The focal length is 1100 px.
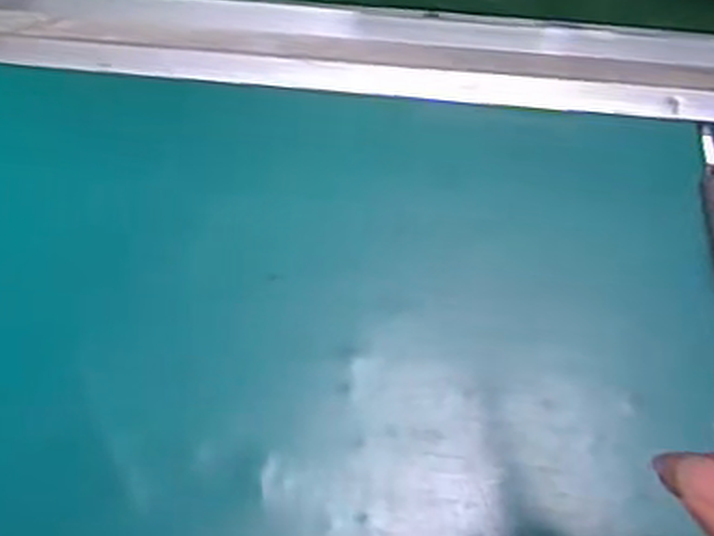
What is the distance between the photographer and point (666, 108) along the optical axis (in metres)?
0.442

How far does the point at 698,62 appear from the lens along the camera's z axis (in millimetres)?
453

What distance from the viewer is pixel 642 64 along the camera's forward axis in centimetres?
44.8

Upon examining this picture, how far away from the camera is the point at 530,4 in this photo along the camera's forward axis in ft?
1.475

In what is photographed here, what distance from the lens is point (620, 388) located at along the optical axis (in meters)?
0.406

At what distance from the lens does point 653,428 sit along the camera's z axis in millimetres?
395
